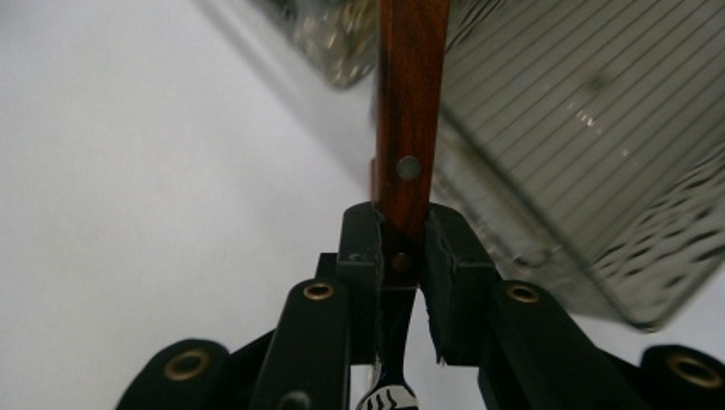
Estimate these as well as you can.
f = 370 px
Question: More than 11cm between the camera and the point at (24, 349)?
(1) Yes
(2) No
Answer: 1

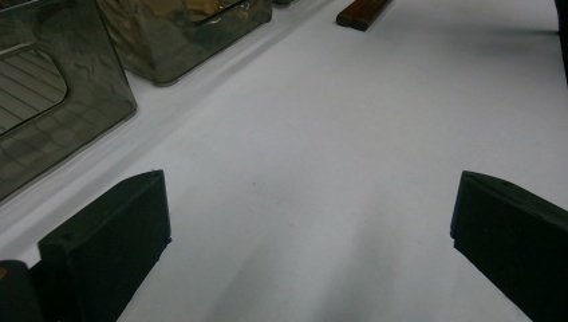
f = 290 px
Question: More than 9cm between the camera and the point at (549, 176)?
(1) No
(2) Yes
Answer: 2

